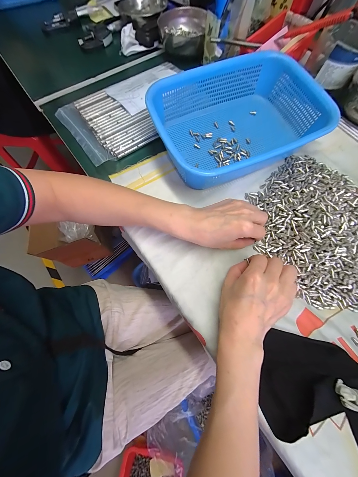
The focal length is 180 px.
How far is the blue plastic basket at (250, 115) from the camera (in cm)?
32.3
